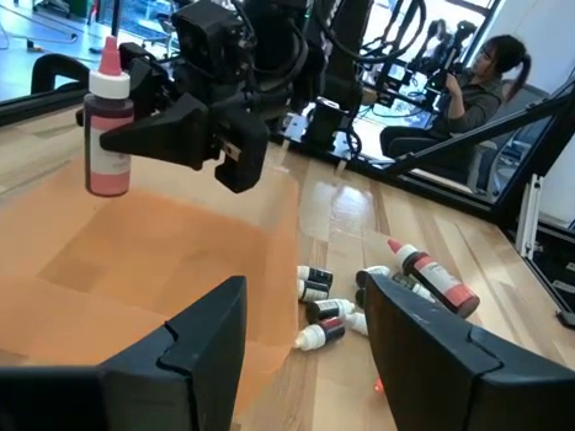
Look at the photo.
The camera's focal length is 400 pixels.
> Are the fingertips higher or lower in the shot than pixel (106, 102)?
The fingertips are lower in the shot.
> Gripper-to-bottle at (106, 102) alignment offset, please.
Relative to where the gripper currently aims, the bottle at (106, 102) lies 130 millimeters to the left and 41 millimeters up.
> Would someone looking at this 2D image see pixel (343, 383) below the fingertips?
Yes.
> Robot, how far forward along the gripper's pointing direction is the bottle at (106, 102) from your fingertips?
Along the tool axis, the bottle at (106, 102) sits beyond the tool tip by 202 millimeters.
